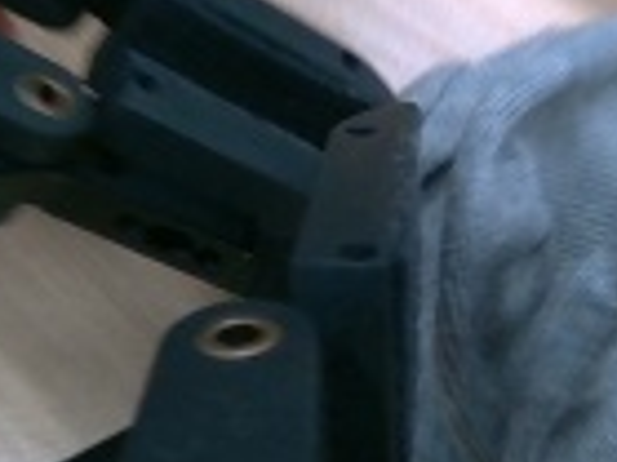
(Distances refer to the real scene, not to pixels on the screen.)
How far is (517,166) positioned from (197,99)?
2.13 inches

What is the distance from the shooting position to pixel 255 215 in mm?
112

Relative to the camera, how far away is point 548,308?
13.0cm

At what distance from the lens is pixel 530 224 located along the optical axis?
0.462 ft

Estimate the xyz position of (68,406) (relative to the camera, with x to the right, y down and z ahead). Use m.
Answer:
(-0.033, 0.024, 0.145)

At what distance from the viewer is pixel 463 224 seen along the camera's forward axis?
0.139 m

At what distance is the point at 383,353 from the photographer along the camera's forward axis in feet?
0.243

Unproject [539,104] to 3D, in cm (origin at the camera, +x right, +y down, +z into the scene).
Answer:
(3.7, -2.0, 14.8)

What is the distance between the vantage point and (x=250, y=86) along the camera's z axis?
0.432ft

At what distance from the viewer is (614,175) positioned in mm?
147

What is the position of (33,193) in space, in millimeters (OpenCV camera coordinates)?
(-31, -5, 118)

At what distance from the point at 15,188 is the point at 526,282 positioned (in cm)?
6.9

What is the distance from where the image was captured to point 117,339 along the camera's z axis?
150 mm

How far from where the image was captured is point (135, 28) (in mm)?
130
